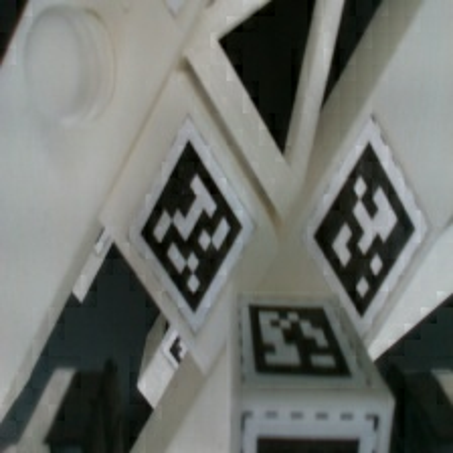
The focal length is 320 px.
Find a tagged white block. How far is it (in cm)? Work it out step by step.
Pixel: (304, 379)
Edges: (233, 375), (377, 375)
Size in the image = 377 − 233 = 144 px
True size ≈ 2.8 cm
Distance from the camera = focal length × true size ÷ size in the image = 320 × 2.8 ÷ 144 = 6.2 cm
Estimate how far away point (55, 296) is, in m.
0.087
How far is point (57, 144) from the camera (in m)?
0.081
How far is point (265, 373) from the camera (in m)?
0.063
